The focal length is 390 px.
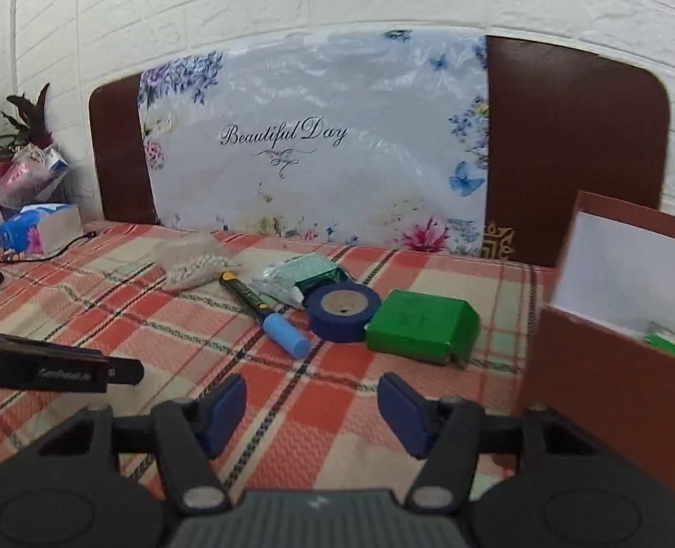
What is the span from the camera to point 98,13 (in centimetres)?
47.1

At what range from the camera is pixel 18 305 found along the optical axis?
1.107 ft

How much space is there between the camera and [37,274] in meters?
0.41

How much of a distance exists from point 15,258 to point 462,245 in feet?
2.05

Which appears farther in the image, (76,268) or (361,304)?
(76,268)

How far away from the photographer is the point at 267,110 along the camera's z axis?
425mm

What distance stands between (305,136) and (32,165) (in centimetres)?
52.3

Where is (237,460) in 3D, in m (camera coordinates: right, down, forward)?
(-0.052, 0.098, 0.183)

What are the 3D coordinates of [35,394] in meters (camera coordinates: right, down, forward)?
(-0.227, 0.088, 0.218)

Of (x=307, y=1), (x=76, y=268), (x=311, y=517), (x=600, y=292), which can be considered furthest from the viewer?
(x=76, y=268)

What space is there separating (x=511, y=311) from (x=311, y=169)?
0.876 ft

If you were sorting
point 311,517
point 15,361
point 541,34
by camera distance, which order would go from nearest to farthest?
point 311,517
point 15,361
point 541,34

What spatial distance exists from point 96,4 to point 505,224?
2.432ft

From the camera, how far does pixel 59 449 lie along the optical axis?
62mm

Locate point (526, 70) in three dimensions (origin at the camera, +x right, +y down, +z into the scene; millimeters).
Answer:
(186, -201, 312)

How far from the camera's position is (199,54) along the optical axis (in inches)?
17.11

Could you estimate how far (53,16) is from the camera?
0.51 meters

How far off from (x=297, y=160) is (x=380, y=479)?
1.180 feet

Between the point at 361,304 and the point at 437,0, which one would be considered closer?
the point at 361,304

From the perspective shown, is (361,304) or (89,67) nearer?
(361,304)

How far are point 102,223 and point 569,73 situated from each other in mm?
714

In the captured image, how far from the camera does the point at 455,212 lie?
39.8cm

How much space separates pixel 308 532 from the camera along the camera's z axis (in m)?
0.05
